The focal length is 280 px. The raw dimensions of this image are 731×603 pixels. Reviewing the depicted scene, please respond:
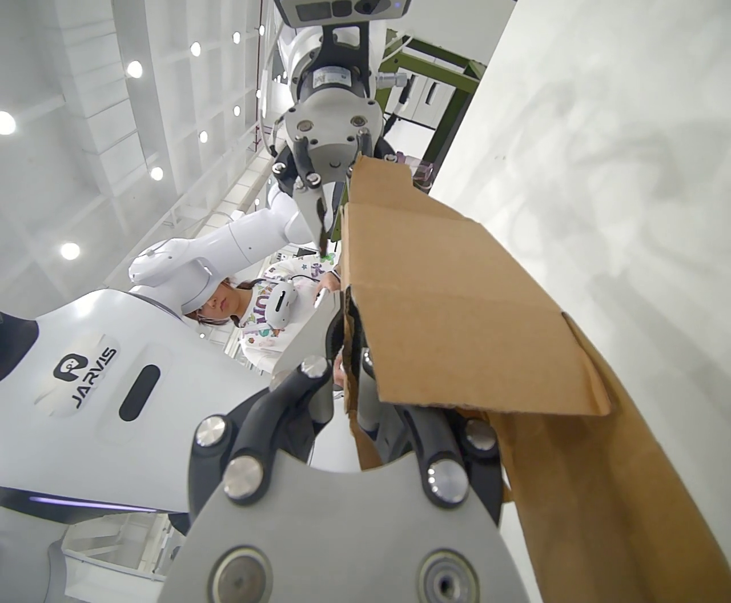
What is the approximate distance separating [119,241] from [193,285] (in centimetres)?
503.0

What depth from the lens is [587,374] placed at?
3.03 inches

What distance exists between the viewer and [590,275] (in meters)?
0.207

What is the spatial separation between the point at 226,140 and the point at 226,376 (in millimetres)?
6684

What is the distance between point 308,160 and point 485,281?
143 millimetres

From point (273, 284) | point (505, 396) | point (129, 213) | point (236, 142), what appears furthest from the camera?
point (236, 142)

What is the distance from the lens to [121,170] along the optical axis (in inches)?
147.29

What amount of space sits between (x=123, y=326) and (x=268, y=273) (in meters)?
0.637

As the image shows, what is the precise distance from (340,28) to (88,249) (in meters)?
5.227

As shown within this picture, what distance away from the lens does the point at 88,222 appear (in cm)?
357.8

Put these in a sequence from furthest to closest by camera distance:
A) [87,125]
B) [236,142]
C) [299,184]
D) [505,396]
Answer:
1. [236,142]
2. [87,125]
3. [299,184]
4. [505,396]

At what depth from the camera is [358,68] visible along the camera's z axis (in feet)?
0.679

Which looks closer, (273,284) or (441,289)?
(441,289)

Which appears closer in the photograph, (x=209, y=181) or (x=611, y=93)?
(x=611, y=93)

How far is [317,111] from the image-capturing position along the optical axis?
195 mm

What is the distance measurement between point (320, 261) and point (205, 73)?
5.618 metres

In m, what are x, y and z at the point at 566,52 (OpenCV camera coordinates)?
(0.218, -0.242, 0.260)

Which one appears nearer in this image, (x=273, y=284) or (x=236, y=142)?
(x=273, y=284)

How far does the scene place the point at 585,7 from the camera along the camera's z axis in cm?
23.8

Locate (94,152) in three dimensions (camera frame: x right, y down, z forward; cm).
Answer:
(-352.7, -173.4, 334.9)

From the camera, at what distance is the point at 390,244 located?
0.115 metres

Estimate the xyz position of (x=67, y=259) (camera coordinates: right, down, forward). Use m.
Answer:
(-3.992, -0.313, 3.426)

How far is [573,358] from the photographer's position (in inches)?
3.13
